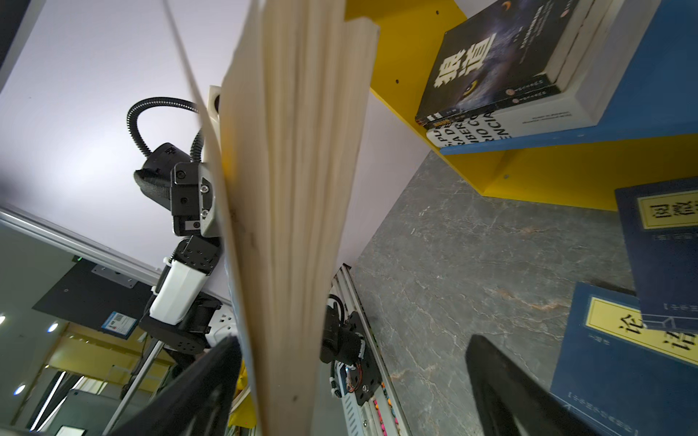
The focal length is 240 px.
The picture puts the white book near [502, 126] at a depth of 300 mm.
Measured from the camera, the farther of the surface at [513, 341] and the surface at [409, 199] is the surface at [409, 199].
The real-world distance between the surface at [624, 383] and the white book near [502, 126] is approximately 270 mm.
A straight line from the surface at [532, 187] to the surface at [409, 199] would be 346 mm long.
The distance between the lens and the surface at [383, 383] is 465 mm.
